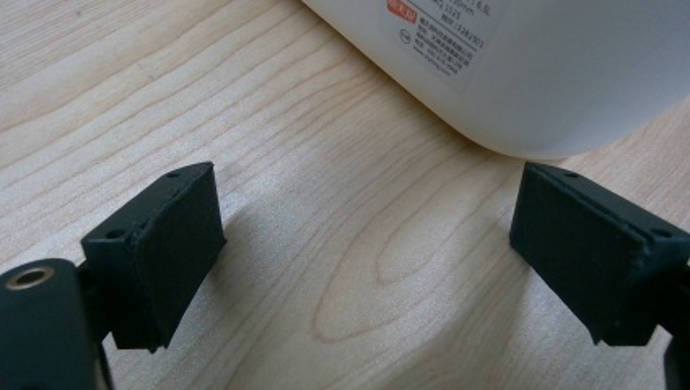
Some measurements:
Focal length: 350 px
Which is closest to the camera between the bin wall at (555, 83) and the spot at pixel (635, 192)? Answer in a sentence. In this photo, of the bin wall at (555, 83) and the spot at pixel (635, 192), the one closer to the camera is the bin wall at (555, 83).
Give the depth of the spot at pixel (389, 228) relative to the camera. Answer in a sentence. The spot at pixel (389, 228) has a depth from the camera of 4.5 in.
What distance is the spot at pixel (285, 129) from the camera at? Answer in a sentence. The z-distance from the camera to the spot at pixel (285, 129) is 4.9 in.
How much distance lies between the bin wall at (555, 83) and the spot at pixel (389, 228), point to point? Answer in a sentence. In the real scene, the bin wall at (555, 83) and the spot at pixel (389, 228) are separated by 2.4 in, point to point.
Give me the depth of the spot at pixel (205, 77). Answer in a sentence. The spot at pixel (205, 77) sits 5.1 in from the camera.
Of the spot at pixel (379, 179) and the spot at pixel (139, 363), which is a longer way from the camera? Answer in a sentence. Between the spot at pixel (379, 179) and the spot at pixel (139, 363), the greater distance from the camera belongs to the spot at pixel (379, 179).
At what distance from the camera does the spot at pixel (171, 223) appear? Answer in a sentence. From the look of it, the spot at pixel (171, 223) is 2.8 in from the camera.
